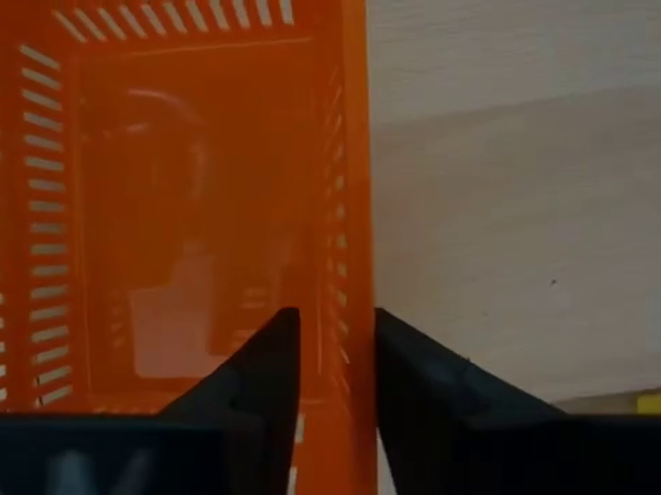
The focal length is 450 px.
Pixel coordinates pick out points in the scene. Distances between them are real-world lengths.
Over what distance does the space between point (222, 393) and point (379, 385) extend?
4.1cm

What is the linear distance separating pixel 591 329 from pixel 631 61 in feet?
0.595

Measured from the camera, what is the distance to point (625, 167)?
12.34 inches

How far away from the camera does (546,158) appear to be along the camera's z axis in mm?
310

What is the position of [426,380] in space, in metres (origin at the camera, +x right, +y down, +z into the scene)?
(0.015, 0.021, 0.071)

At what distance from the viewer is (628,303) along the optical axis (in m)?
0.317

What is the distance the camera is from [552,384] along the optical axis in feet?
1.038

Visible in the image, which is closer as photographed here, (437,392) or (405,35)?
(437,392)

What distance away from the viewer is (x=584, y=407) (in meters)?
0.318

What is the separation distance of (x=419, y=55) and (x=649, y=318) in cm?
23.7

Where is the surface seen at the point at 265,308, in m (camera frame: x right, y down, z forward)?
(-0.026, 0.024, 0.173)

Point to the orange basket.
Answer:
(130,206)

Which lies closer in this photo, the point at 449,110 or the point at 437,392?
the point at 437,392

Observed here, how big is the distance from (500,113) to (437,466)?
0.939 ft

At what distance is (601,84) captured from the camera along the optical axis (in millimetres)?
310

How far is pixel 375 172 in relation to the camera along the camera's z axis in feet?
0.998

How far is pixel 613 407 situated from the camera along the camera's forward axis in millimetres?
319

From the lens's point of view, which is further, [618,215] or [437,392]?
[618,215]
